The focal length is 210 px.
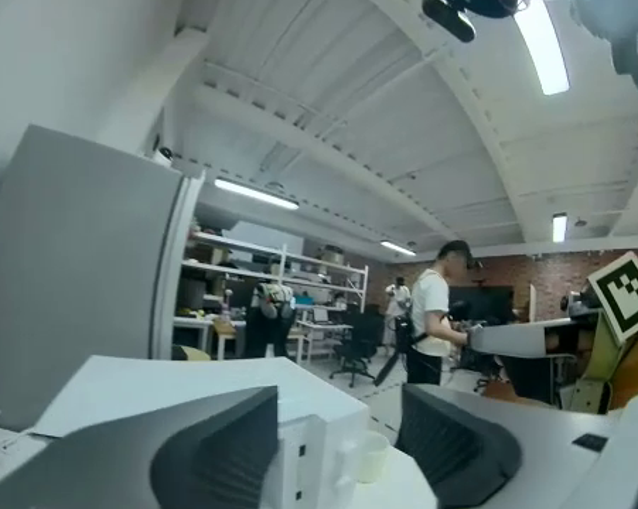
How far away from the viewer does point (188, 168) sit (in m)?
3.030

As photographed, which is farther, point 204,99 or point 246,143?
point 246,143

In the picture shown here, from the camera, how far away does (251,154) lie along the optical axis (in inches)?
109.50

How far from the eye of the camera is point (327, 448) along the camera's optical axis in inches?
9.14

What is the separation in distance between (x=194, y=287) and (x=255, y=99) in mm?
2213

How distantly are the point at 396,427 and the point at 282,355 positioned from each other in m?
1.360

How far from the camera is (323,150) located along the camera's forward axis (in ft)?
7.751

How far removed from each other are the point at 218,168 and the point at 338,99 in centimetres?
224.9

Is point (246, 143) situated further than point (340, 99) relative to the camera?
Yes

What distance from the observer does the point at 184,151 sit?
276.1 centimetres

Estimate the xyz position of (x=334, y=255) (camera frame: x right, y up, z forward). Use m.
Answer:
(0.303, -0.011, 4.215)

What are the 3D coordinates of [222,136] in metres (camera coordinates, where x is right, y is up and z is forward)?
(-1.196, 1.462, 2.438)

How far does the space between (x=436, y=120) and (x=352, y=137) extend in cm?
88.6

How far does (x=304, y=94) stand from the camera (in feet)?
5.742

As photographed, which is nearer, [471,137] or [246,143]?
[471,137]

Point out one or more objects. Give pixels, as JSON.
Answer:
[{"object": "cup", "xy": [371, 454]}]

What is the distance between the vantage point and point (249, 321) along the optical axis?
1.937m

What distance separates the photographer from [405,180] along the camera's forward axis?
281.7 cm
